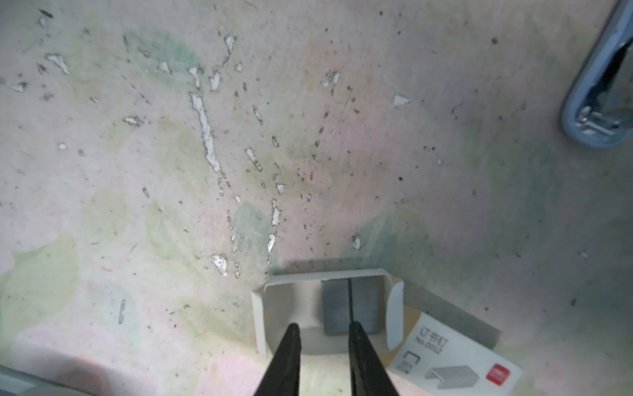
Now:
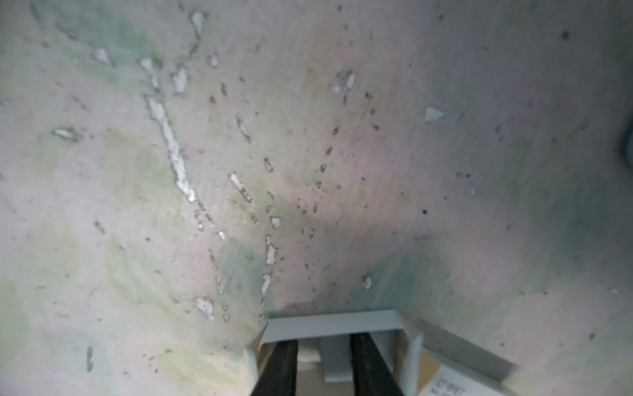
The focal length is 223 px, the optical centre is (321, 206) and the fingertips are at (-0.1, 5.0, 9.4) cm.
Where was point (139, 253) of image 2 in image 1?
[172, 214]
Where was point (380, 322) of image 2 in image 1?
[367, 274]
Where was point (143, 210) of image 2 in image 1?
[180, 178]
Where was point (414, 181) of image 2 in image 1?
[390, 154]
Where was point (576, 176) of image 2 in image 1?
[525, 147]
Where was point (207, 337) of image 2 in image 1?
[220, 293]
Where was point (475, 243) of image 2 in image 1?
[447, 207]
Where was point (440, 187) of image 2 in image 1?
[411, 158]
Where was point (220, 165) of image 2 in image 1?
[239, 142]
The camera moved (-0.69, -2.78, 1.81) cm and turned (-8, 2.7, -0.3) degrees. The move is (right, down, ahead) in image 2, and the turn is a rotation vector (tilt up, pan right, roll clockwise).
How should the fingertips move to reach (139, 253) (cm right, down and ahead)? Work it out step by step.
In image 1: (172, 214)
Lens distortion: small
Without the rotation = (172, 214) rotated by (8, -2.7, 0.3) degrees = (156, 182)
Disparity in y = 182 − 253 = -71 px
Pixels from centre = 182 − 206 = -24 px
Depth = (focal length × move down − pixels from centre × move ahead) ÷ disparity = (223 × (-2.78) − (-24) × 1.81) ÷ (-71) = (-619.94 − (-43.44)) ÷ (-71) = -576.5 ÷ (-71) = 8.1 cm
Right of the camera = (x − centre x) × depth ÷ focal length = (139 − 321) × 8.1 ÷ 223 = -6.6 cm
Down from the camera = (y − centre y) × depth ÷ focal length = (253 − 206) × 8.1 ÷ 223 = 1.7 cm
Offset = (right, down, depth) − fingertips = (-6.6, 1.7, 8.1) − (-0.1, 5.0, 9.4) = (-6.5, -3.3, -1.3) cm
Would closing now pinch that exact spot? no
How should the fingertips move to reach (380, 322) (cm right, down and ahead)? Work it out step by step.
In image 1: (367, 274)
Lens distortion: small
Without the rotation = (367, 274) rotated by (8, -2.7, 0.3) degrees = (355, 241)
Disparity in y = 241 − 322 = -81 px
Pixels from centre = 241 − 206 = 35 px
Depth = (focal length × move down − pixels from centre × move ahead) ÷ disparity = (223 × (-2.78) − 35 × 1.81) ÷ (-81) = (-619.94 − 63.35) ÷ (-81) = -683.29 ÷ (-81) = 8.4 cm
Right of the camera ≈ 2.2 cm
Down from the camera ≈ 4.1 cm
Offset = (right, down, depth) − fingertips = (2.2, 4.1, 8.4) − (-0.1, 5.0, 9.4) = (2.3, -0.9, -1.0) cm
Would closing now pinch that exact spot? maybe
